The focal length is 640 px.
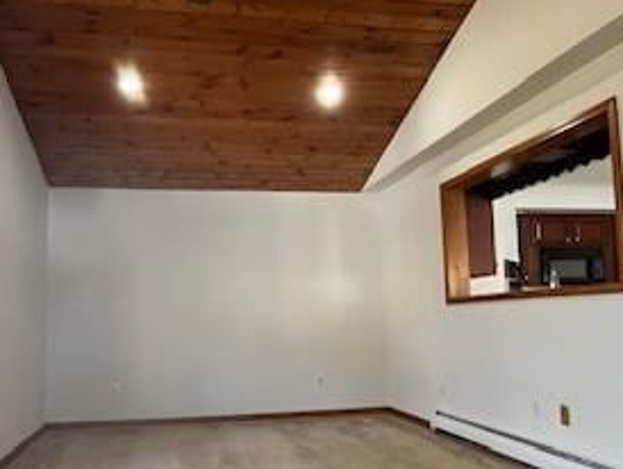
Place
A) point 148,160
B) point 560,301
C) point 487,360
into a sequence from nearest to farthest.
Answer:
point 560,301
point 487,360
point 148,160

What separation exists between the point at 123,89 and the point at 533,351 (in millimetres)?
3478

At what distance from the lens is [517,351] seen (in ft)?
14.4

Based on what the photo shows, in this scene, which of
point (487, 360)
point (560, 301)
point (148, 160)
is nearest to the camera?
point (560, 301)

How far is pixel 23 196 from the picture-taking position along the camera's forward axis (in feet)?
16.5

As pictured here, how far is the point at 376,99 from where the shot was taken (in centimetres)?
535

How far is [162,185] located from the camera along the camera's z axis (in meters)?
6.24

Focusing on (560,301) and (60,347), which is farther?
(60,347)

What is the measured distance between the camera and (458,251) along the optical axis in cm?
531

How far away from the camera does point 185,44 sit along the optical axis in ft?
14.7

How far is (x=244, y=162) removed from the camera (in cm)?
596

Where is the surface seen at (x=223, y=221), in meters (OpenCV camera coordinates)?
(-0.91, -0.11, 6.43)

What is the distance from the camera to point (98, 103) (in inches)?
194

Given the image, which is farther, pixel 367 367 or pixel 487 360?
pixel 367 367

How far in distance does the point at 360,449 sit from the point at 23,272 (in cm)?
300

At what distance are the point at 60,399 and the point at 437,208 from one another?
12.8 ft

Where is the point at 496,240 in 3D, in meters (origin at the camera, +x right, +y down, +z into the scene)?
(1.67, 0.07, 5.94)

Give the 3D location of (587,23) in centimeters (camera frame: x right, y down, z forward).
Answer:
(136, -103, 331)

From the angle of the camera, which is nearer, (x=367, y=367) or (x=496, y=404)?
(x=496, y=404)

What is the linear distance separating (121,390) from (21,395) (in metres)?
1.25

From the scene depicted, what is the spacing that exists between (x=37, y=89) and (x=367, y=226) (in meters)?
3.55

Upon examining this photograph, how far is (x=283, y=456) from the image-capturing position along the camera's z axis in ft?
14.6

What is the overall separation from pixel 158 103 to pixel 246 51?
2.90 ft
